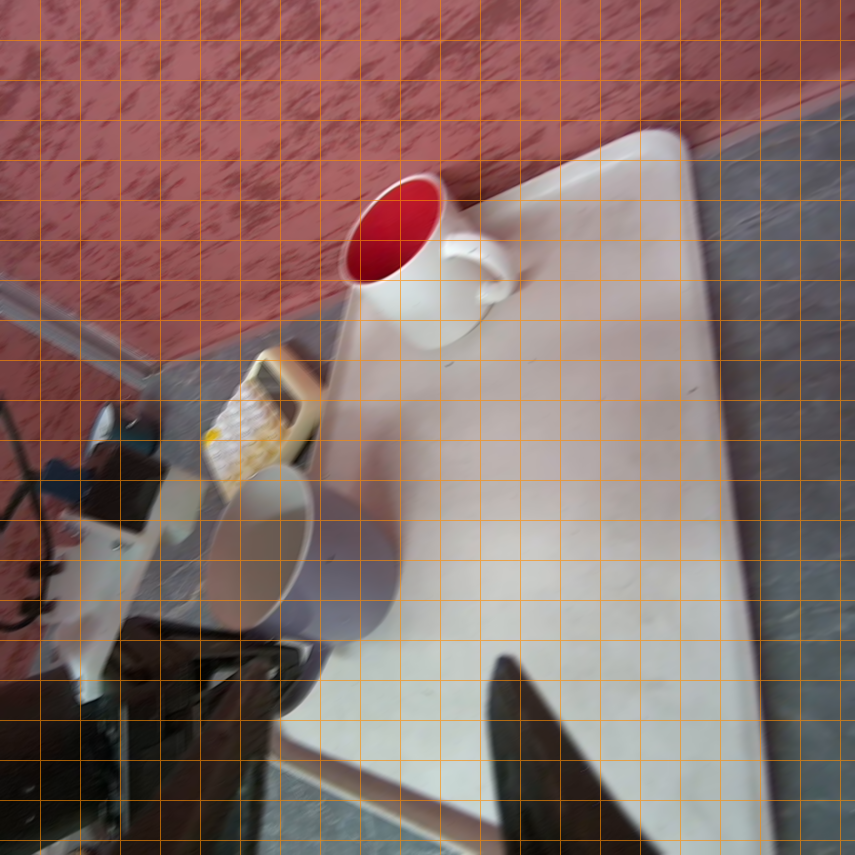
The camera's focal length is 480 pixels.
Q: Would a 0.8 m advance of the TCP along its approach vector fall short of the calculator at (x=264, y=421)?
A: Nope.
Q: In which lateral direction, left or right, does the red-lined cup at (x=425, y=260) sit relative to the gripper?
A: right
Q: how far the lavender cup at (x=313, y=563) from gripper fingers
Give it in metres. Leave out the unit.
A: 0.16
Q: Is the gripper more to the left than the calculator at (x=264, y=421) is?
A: Nope.
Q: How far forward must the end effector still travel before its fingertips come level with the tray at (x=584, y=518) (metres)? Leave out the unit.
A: 0.13
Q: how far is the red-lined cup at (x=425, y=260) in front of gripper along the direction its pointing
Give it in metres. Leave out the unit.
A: 0.24
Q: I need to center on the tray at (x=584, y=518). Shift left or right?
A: right
